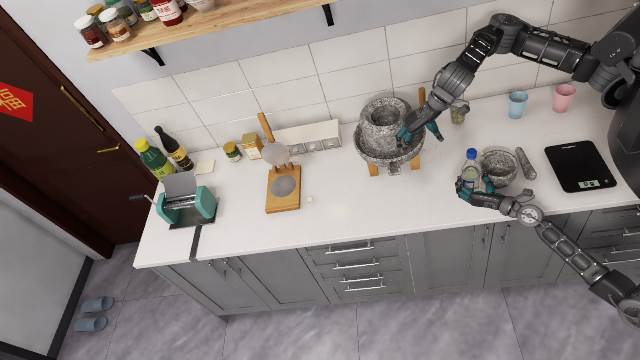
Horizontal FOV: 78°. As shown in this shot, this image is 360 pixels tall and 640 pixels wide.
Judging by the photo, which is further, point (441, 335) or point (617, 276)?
point (441, 335)

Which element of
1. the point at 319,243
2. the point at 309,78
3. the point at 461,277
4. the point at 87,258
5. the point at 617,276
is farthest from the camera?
the point at 87,258

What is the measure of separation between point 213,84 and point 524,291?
1882mm

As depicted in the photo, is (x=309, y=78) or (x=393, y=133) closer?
(x=393, y=133)

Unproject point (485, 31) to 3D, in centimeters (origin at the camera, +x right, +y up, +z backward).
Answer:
(48.5, 43.5, -115.5)

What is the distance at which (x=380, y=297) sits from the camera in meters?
2.079

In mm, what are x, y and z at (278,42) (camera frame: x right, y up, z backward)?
(-163, 539, -1543)

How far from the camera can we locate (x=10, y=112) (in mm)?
1943

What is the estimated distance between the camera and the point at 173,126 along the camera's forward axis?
1.893 m

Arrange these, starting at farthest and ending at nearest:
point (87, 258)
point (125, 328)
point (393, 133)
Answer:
point (87, 258), point (125, 328), point (393, 133)

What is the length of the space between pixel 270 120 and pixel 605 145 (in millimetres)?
1366

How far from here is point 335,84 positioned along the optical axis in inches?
67.02

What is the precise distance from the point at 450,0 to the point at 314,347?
1.822 metres

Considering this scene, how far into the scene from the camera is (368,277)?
1.882 metres

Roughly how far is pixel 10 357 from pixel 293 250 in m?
1.981

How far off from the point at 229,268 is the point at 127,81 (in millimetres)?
913

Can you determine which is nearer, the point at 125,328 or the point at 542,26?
the point at 542,26

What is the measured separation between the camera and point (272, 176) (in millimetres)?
1761

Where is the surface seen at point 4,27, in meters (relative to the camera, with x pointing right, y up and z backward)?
(-1.277, 0.617, -1.595)

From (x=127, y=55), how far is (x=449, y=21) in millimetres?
1268

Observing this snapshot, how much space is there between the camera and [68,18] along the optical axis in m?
1.460

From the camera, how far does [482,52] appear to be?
43.33 inches

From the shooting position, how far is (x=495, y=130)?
1637 mm
